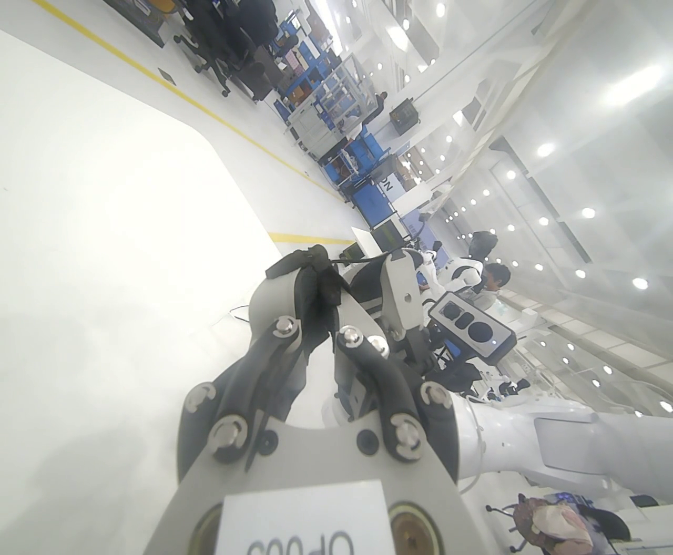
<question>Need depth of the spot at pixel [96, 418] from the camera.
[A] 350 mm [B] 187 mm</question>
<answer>[B]</answer>
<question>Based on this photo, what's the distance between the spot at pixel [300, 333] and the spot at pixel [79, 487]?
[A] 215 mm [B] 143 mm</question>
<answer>[A]</answer>
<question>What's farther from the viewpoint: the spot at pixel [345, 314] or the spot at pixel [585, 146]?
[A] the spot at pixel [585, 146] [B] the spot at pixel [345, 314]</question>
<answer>[A]</answer>
